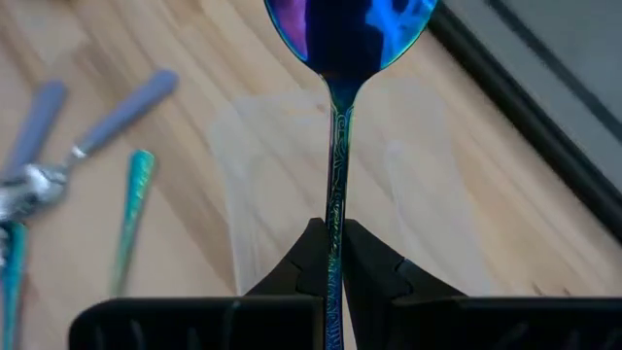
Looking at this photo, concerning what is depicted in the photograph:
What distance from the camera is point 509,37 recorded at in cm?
29.4

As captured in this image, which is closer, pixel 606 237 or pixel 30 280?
pixel 30 280

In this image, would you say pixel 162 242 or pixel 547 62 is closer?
pixel 162 242

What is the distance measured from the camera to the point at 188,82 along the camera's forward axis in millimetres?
265

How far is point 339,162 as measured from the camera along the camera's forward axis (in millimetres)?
97

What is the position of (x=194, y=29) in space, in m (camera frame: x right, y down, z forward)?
(-0.101, -0.130, 0.274)

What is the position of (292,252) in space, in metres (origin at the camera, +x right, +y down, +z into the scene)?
(-0.004, 0.019, 0.077)

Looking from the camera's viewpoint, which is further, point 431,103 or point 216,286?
point 431,103

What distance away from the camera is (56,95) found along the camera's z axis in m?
0.254

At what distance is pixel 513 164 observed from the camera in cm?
26.9

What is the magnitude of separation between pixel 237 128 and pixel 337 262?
0.621 feet

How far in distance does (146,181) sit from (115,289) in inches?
3.26

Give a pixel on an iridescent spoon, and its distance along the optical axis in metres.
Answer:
[342,28], 0.084 metres

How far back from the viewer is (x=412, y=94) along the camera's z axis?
0.902 ft

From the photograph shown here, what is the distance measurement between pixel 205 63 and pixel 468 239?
0.869 feet

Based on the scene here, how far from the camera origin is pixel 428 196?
25.8 centimetres

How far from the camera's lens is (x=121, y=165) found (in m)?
0.248

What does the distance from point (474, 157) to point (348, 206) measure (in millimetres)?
119
